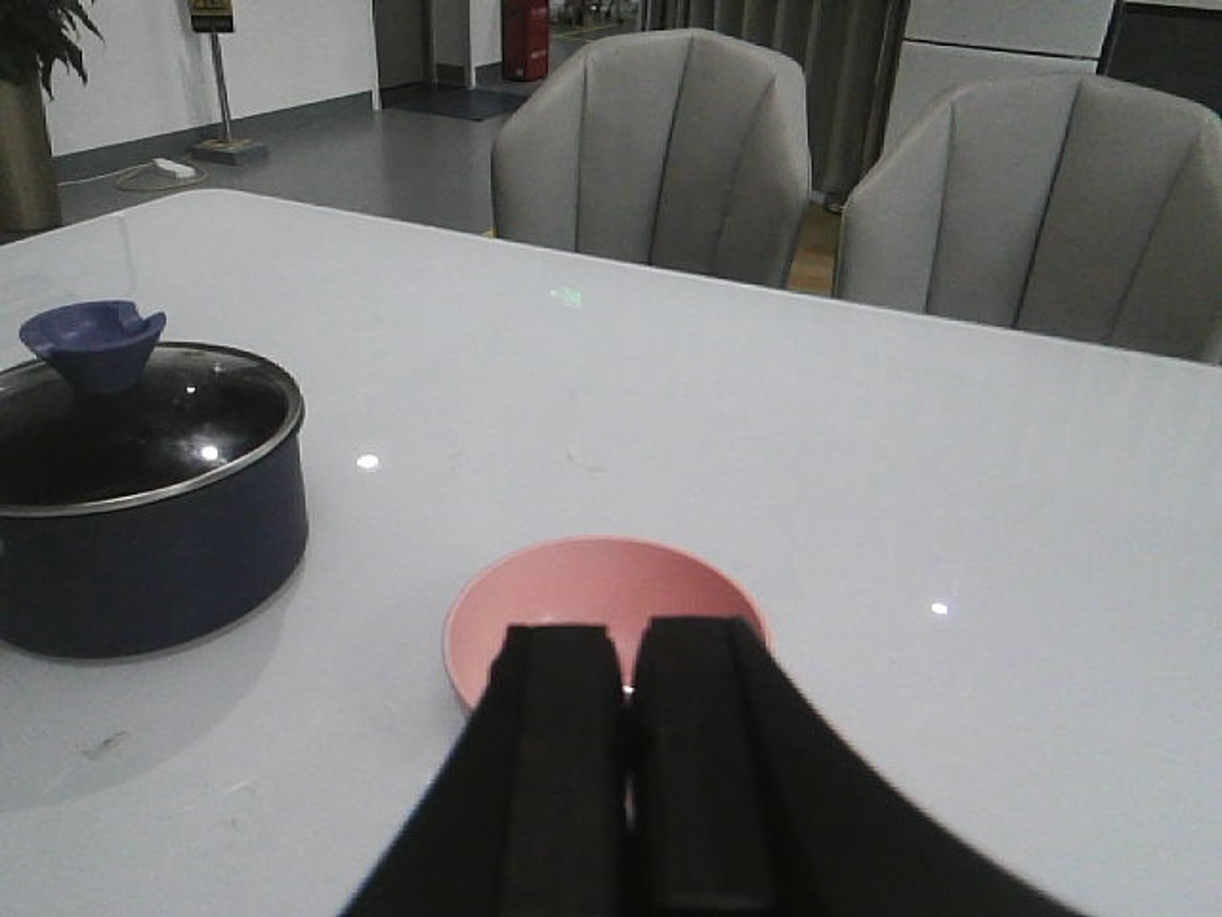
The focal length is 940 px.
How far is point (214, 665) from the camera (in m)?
0.443
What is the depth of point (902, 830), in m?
0.072
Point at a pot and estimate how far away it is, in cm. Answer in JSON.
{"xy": [155, 495], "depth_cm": 40.8}
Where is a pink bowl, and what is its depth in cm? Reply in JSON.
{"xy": [617, 583], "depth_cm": 43.9}
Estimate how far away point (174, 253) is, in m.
0.930
